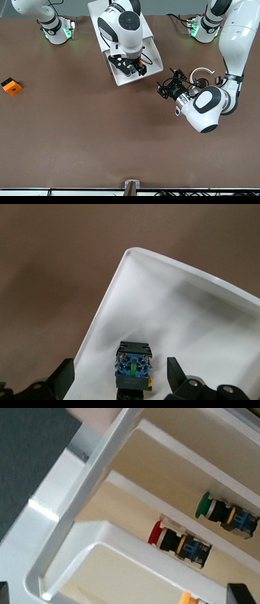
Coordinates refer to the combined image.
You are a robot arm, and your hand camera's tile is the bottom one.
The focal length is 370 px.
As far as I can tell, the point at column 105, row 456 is 37.6 cm from the camera.
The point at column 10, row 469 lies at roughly 268.3 cm from the camera.
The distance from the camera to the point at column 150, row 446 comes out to 43.3 cm.
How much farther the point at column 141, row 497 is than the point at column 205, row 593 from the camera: 16.8 cm.
